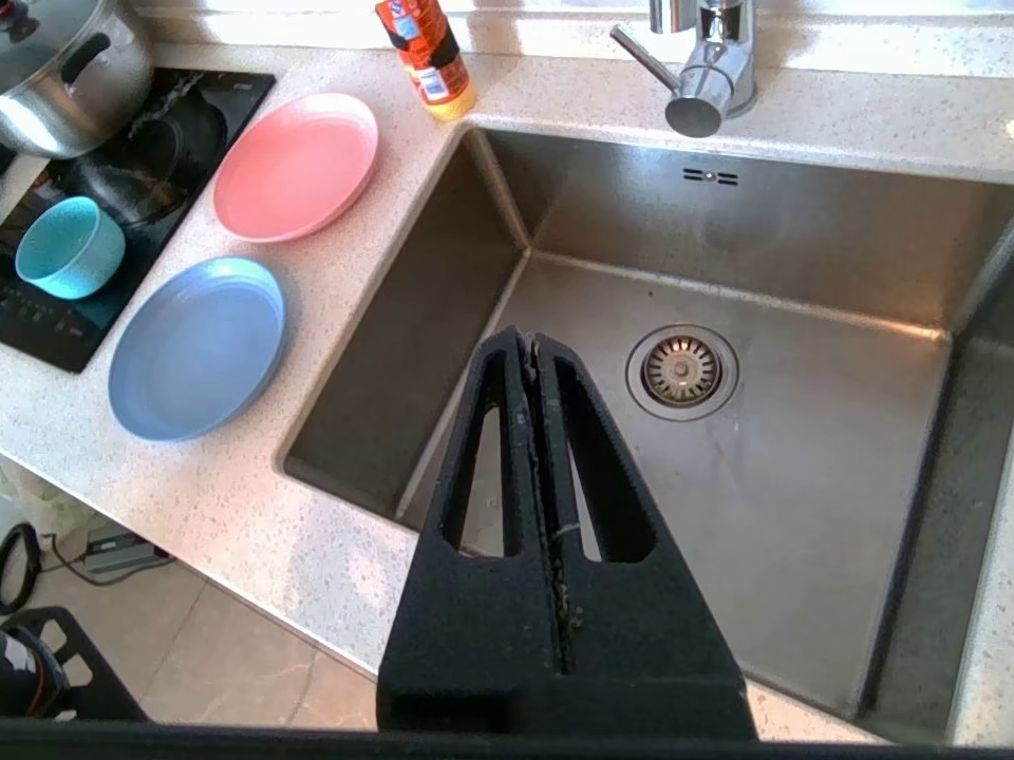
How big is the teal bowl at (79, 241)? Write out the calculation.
True size ≈ 10.6 cm
Edges: (37, 287), (106, 214)
Apparent size = √((106 − 37)² + (287 − 214)²) = 100 px
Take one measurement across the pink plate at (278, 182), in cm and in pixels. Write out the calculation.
True size ≈ 19.8 cm
Edges: (223, 224), (372, 113)
Apparent size = √((372 − 223)² + (224 − 113)²) = 186 px
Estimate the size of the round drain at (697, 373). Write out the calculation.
True size ≈ 11.1 cm
Edges: (626, 373), (737, 373)
Apparent size = 737 − 626 = 111 px
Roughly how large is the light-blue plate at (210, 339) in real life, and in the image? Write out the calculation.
True size ≈ 19.7 cm
Edges: (123, 426), (273, 277)
Apparent size = √((273 − 123)² + (426 − 277)²) = 211 px
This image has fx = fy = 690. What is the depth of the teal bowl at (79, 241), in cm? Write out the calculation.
Distance = focal length × true size ÷ apparent size = 690 × 10.6 ÷ 100 = 73.1 cm
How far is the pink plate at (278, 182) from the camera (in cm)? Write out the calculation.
Distance = focal length × true size ÷ apparent size = 690 × 19.8 ÷ 186 = 73.5 cm
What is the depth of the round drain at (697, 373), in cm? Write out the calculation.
Distance = focal length × true size ÷ apparent size = 690 × 11.1 ÷ 111 = 69.0 cm
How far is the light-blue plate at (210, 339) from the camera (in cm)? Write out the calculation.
Distance = focal length × true size ÷ apparent size = 690 × 19.7 ÷ 211 = 64.4 cm
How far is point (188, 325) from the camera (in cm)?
69.4
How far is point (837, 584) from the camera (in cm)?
58.5
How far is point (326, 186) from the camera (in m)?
0.72
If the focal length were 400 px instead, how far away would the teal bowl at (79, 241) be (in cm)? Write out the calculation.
Distance = focal length × true size ÷ apparent size = 400 × 10.6 ÷ 100 = 42.4 cm
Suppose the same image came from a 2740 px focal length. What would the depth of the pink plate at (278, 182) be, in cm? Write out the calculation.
Distance = focal length × true size ÷ apparent size = 2740 × 19.8 ÷ 186 = 291.7 cm
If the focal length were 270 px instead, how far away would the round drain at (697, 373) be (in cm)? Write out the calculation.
Distance = focal length × true size ÷ apparent size = 270 × 11.1 ÷ 111 = 27.0 cm
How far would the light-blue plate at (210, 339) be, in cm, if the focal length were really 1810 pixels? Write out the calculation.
Distance = focal length × true size ÷ apparent size = 1810 × 19.7 ÷ 211 = 169.0 cm
